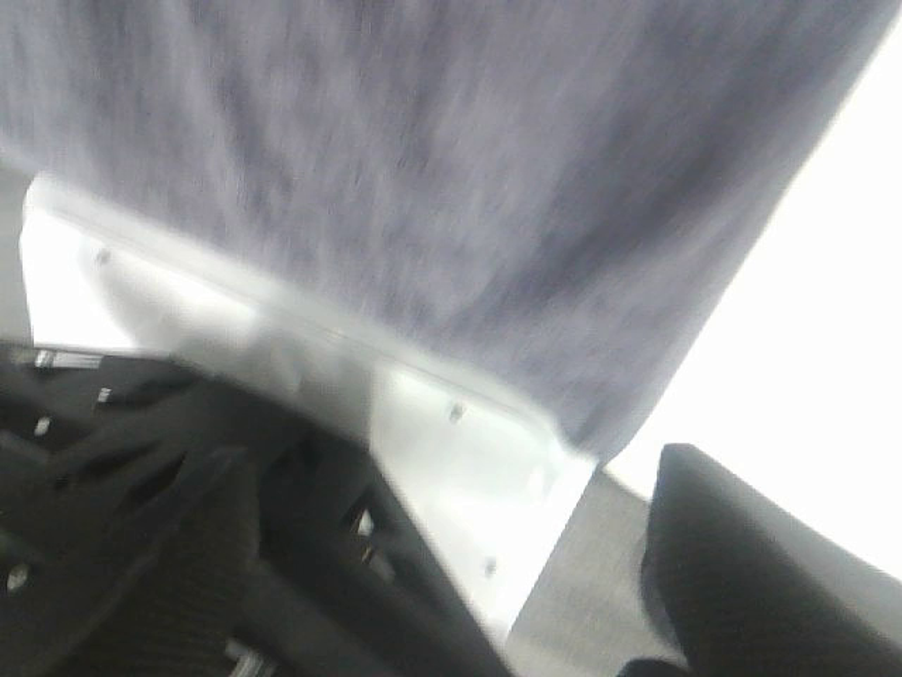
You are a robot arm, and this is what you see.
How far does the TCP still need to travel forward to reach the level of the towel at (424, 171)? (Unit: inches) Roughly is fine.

Around 4 in forward.

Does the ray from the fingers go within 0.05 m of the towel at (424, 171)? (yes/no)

Yes.

